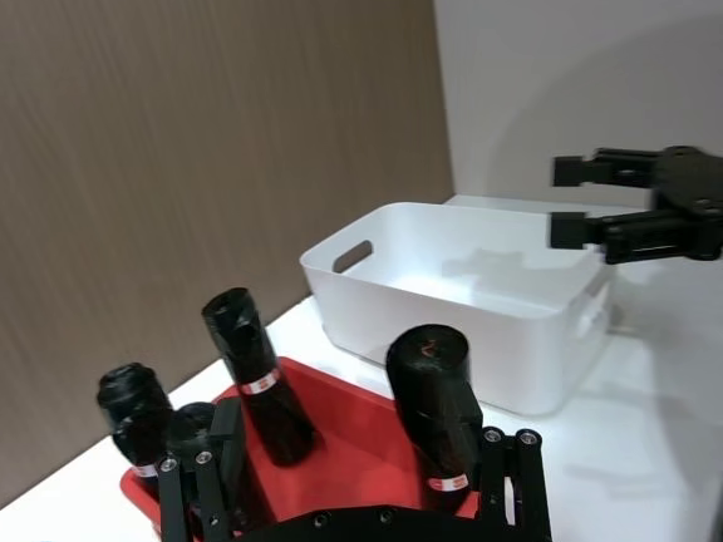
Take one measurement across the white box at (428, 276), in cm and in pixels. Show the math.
True size ≈ 31.3 cm
Edge pixels: (327, 239), (604, 341)
Apparent size = √((604 − 327)² + (341 − 239)²) = 295 px
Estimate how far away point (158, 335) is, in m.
0.557
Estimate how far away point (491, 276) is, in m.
0.615
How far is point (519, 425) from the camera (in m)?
0.436
